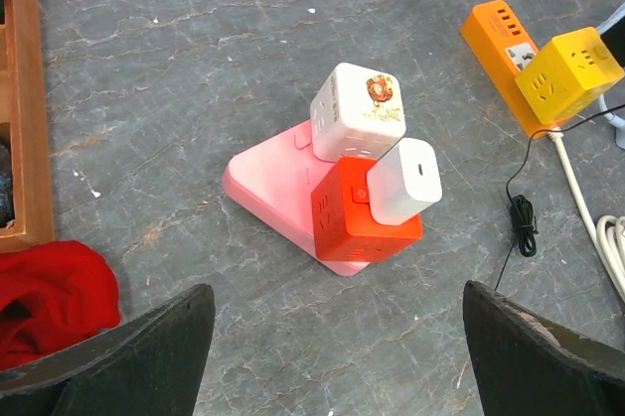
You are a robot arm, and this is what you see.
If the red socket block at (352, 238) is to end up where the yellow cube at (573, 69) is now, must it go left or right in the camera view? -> Right.
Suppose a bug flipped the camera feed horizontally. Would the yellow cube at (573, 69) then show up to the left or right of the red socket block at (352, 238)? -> Left.
